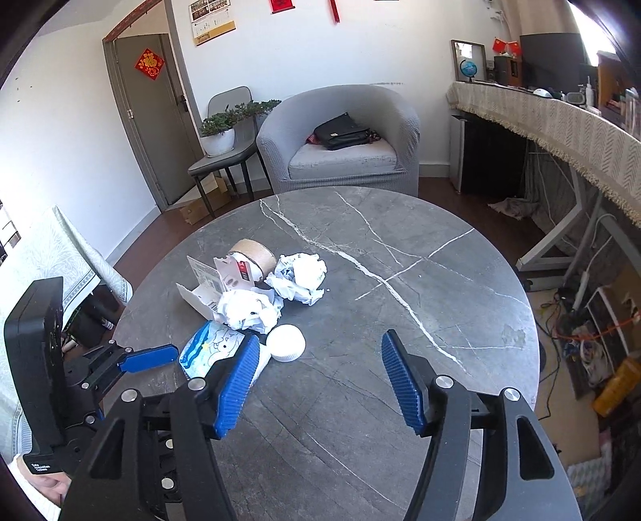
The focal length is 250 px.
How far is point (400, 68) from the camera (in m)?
1.05
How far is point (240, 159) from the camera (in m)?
1.19
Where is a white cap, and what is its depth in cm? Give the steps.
Position in the image: (285, 343)
Opposite edges: (269, 354), (302, 333)
Span in pixels = √((302 - 269)² + (354 - 333)²) = 39 px
Real span ≈ 3.1 cm
Depth = focal length × real span / span in pixels = 250 × 3.1 / 39 = 19.9 cm
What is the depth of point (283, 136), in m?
0.99
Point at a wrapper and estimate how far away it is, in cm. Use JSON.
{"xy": [210, 348], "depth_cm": 18.9}
